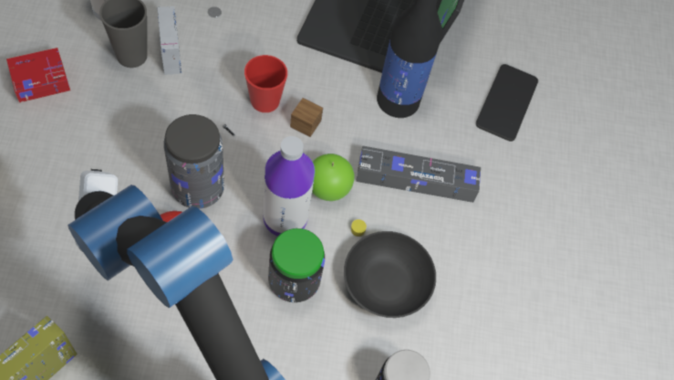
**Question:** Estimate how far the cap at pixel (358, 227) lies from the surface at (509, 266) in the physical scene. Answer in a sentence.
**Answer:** Going straight from the surface at (509, 266) to the cap at pixel (358, 227) covers 0.24 meters.

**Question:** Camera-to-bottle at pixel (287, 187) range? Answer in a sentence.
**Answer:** Along the camera's viewing axis, the bottle at pixel (287, 187) is 1.11 meters out.

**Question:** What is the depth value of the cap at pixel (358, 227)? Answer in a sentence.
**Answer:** From the viewpoint of this photo, the cap at pixel (358, 227) is 1.24 meters away.

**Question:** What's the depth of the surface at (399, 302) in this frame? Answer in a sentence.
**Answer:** The range from the camera to the surface at (399, 302) is 1.20 meters.

